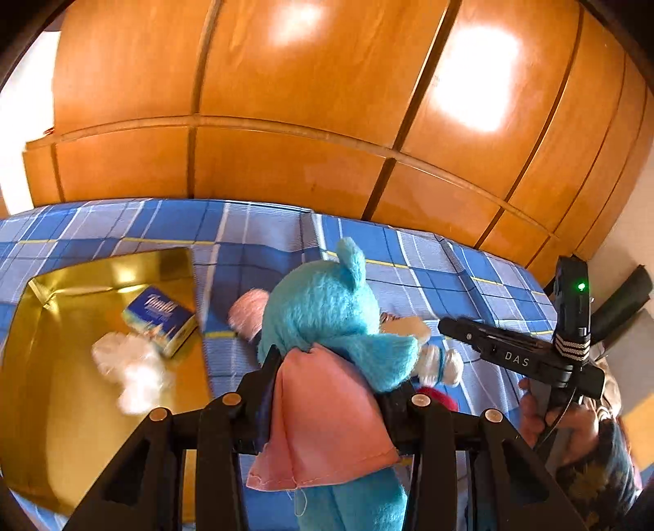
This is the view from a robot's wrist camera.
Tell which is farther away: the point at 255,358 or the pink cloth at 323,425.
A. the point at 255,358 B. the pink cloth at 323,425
A
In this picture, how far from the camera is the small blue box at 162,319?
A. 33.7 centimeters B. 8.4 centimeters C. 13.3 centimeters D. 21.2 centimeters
D
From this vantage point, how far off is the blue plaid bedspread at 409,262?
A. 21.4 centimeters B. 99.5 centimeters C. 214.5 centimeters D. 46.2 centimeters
D
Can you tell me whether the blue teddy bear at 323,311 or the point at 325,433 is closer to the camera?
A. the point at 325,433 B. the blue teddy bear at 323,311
A
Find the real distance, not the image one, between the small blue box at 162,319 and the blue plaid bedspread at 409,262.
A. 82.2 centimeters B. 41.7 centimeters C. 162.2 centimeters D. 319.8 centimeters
B
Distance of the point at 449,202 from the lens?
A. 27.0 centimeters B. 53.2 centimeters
B
